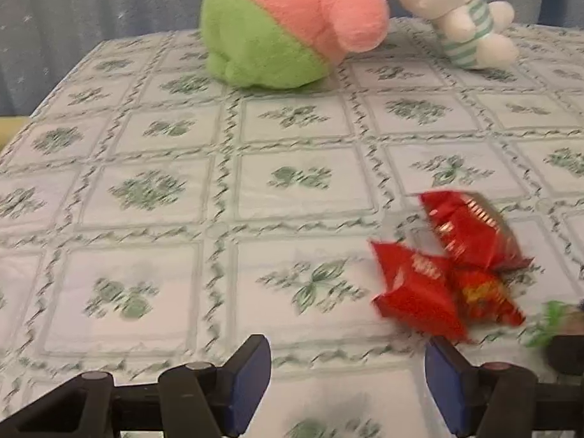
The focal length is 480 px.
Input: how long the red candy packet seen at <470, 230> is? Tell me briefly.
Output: Looks like 2.0 inches.
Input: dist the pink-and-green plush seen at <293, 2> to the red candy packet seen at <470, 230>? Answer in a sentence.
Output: I'd say 9.2 inches.
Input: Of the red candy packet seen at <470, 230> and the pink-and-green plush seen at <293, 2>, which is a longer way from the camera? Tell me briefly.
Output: Farther: the pink-and-green plush
